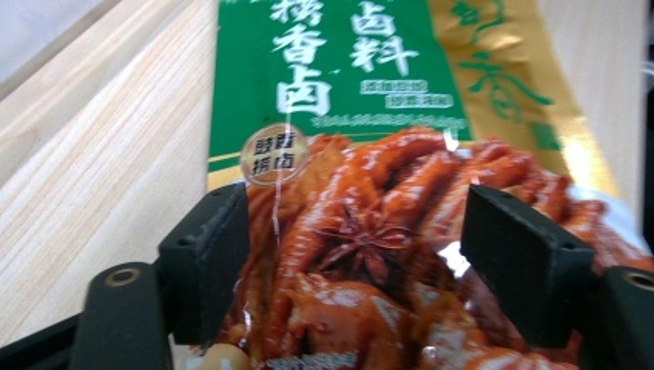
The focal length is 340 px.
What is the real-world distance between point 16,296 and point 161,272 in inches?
3.31

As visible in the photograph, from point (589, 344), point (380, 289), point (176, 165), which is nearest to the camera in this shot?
point (589, 344)

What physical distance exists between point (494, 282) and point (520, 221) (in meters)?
0.02

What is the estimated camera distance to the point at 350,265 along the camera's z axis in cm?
10.7

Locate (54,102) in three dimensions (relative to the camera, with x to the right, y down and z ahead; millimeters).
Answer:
(-114, -35, 139)

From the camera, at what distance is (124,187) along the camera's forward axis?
12.6 centimetres

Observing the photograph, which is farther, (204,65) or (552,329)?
(204,65)

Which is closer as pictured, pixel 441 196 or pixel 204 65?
pixel 441 196

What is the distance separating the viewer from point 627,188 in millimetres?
143

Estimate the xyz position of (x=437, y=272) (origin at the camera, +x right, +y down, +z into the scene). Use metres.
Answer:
(0.036, 0.028, 0.108)

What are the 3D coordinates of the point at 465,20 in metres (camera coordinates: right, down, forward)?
(0.069, -0.082, 0.165)

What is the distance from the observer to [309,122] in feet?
0.42

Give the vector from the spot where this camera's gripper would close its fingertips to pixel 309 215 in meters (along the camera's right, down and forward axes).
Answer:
(-0.016, 0.003, 0.000)

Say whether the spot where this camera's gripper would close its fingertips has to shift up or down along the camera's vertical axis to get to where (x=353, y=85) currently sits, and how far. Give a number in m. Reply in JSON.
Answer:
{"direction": "up", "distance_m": 0.049}

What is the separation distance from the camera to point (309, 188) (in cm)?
11.8

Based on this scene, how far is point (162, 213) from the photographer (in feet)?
0.40

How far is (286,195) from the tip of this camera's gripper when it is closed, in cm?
2.4

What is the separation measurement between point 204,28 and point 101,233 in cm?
10.5

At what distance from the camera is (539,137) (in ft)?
0.46

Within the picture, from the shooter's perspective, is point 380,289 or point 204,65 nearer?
point 380,289

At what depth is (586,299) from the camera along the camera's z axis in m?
0.07

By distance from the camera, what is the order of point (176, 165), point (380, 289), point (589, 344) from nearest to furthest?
point (589, 344) → point (380, 289) → point (176, 165)

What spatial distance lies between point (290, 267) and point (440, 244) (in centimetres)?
5.0

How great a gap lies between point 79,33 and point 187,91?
0.06 metres

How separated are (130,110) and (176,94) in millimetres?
20

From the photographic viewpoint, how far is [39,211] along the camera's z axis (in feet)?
0.39

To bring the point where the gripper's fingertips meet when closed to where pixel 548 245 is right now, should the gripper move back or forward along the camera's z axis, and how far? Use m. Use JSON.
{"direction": "back", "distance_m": 0.047}
